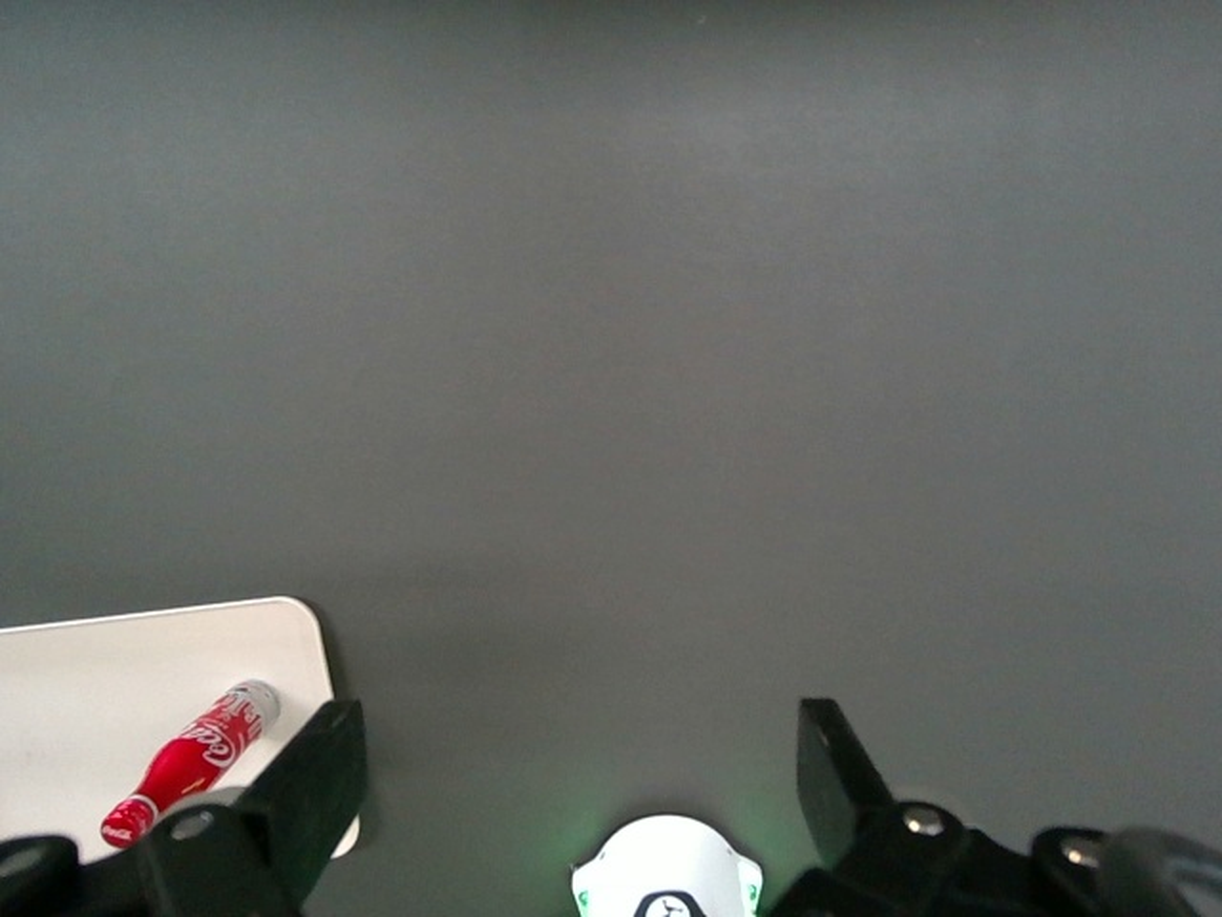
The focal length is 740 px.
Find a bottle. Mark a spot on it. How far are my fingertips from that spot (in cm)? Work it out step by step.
Where the fingertips would meet: pixel (573, 712), depth ≈ 15.5 cm
Bottle: pixel (205, 749), depth ≈ 58.6 cm
Ahead = object depth − fingertip depth = 58.6 − 15.5 = 43.1 cm
Right of the fingertips ≈ -32.4 cm
Down from the fingertips ≈ 18.0 cm
Distance = √(ahead² + right² + down²) = √(43.1² + (-32.4)² + 18.0²) = 56.8 cm
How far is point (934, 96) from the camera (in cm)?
58.1
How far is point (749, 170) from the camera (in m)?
0.592
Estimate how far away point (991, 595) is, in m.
0.671
